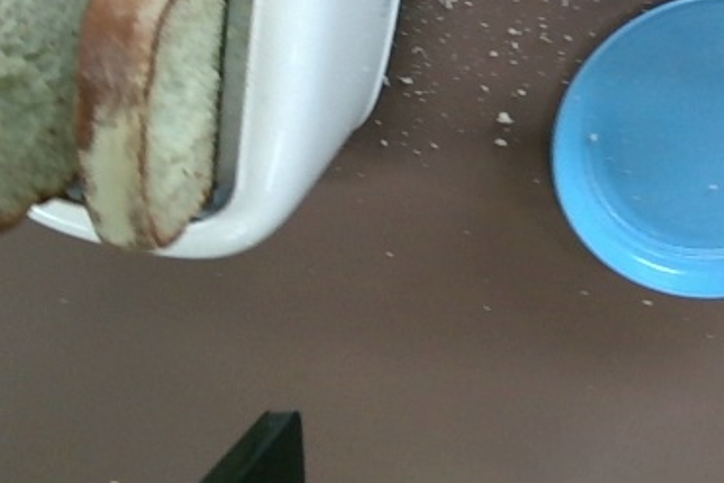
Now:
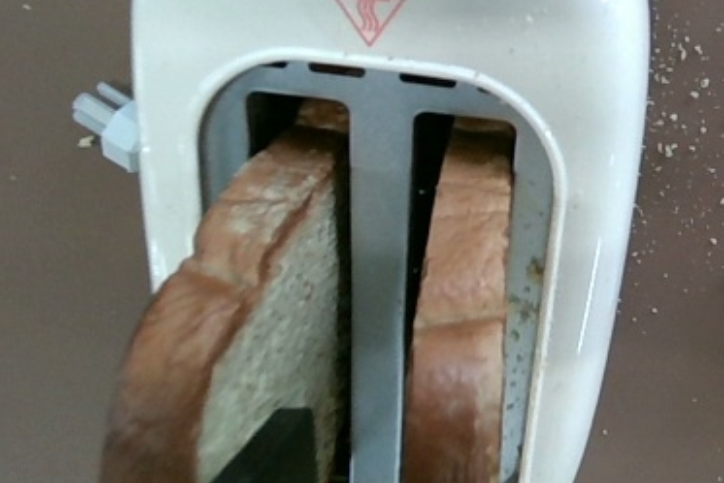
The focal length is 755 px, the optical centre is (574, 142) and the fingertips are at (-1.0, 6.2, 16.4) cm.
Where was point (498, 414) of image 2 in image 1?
[155, 26]
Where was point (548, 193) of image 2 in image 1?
out of view
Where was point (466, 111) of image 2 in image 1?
out of view
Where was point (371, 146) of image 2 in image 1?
out of view
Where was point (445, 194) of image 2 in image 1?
out of view
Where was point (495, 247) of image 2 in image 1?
out of view
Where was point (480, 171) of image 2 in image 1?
out of view
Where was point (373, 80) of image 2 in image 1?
out of view
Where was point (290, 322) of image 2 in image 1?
out of view
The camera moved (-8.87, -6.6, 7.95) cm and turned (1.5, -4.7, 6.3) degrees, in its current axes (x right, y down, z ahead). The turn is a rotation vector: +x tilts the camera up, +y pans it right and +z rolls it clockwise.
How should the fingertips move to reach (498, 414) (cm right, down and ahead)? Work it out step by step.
Match in image 1: (155, 26)
Lens distortion: small
With the camera's turn undone = (155, 26) rotated by (-1.5, 4.7, -6.3) degrees = (225, 92)
Parallax in y = 92 − 414 = -322 px
Pixels from centre = 92 − 142 = -50 px
Depth = (focal length × move down − pixels from centre × move ahead) ÷ parallax = (755 × (-6.6) − (-50) × 7.95) ÷ (-322) = (-4983 − (-397.5)) ÷ (-322) = -4585.5 ÷ (-322) = 14.2 cm
Right of the camera = (x − centre x) × depth ÷ focal length = (498 − 574) × 14.2 ÷ 755 = -1.4 cm
Down from the camera = (y − centre y) × depth ÷ focal length = (414 − 142) × 14.2 ÷ 755 = 5.1 cm
From the fingertips = (right, down, depth) − fingertips = (-1.4, 5.1, 14.2) − (-1.0, 6.2, 16.4) = (-0.4, -1.1, -2.2) cm
Between the fingers? maybe
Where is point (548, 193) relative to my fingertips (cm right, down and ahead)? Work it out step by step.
Match in image 1: out of view, so can't triangulate
Estimated depth ≈ 19.1 cm
Right of the camera = (x − centre x) × depth ÷ focal length = (548 − 574) × 19.1 ÷ 755 = -0.7 cm
Down from the camera = (y − centre y) × depth ÷ focal length = (193 − 142) × 19.1 ÷ 755 = 1.3 cm
From the fingertips = (right, down, depth) − fingertips = (-0.7, 1.3, 19.1) − (-1.0, 6.2, 16.4) = (0.3, -4.9, 2.7) cm
Between the fingers? no
